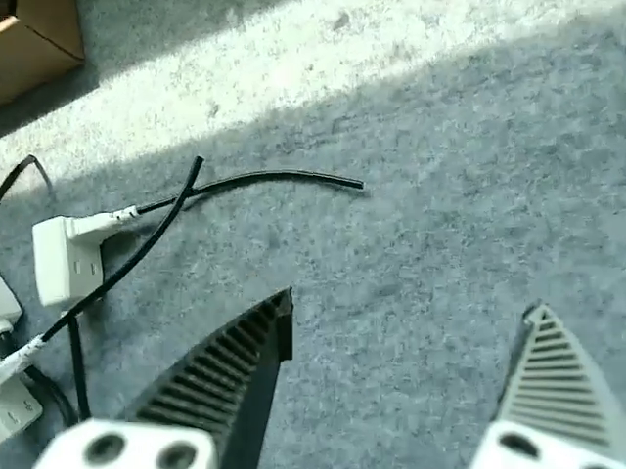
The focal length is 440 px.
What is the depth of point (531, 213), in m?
0.195
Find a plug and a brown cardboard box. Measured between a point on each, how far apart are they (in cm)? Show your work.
Plug: at (66, 241), depth: about 23.8 cm
Brown cardboard box: at (40, 36), depth: about 26.1 cm
Difference in the image plane: about 12.5 cm
Depth difference = 26.1 - 23.8 = 2.3 cm
Straight-line distance = sqrt(difference in the image plane^2 + depth difference^2) = sqrt(12.5^2 + 2.3^2) = 12.7 cm
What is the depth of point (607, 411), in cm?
8.0
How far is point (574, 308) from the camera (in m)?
0.184
